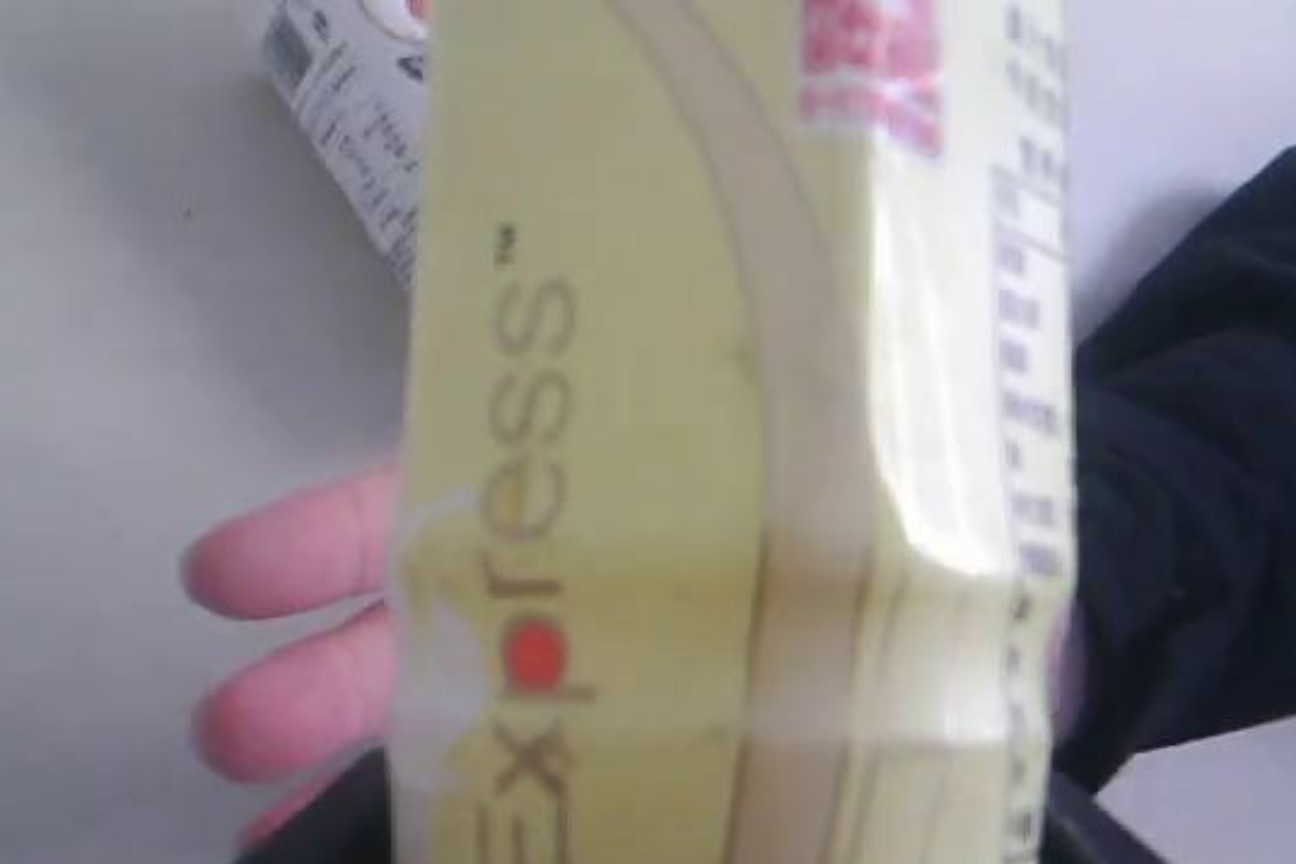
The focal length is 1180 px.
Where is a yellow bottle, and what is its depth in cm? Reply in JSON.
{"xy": [713, 556], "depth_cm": 8.2}
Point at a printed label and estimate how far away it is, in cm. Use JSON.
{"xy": [346, 109], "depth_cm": 27.9}
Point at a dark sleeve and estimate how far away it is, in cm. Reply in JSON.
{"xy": [1292, 435], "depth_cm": 36.8}
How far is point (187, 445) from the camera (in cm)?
28.9
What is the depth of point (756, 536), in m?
0.081
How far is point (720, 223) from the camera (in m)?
0.085
